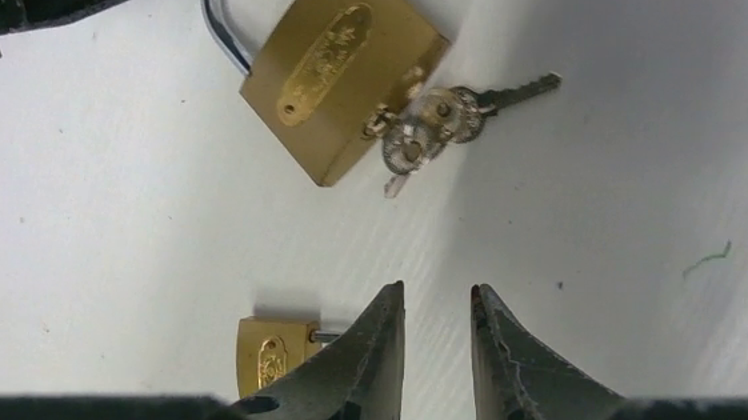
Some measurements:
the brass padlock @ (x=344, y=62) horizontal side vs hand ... left
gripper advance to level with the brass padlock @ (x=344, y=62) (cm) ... 8.3
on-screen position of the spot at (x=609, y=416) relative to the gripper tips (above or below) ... below
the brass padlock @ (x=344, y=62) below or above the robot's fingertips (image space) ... above
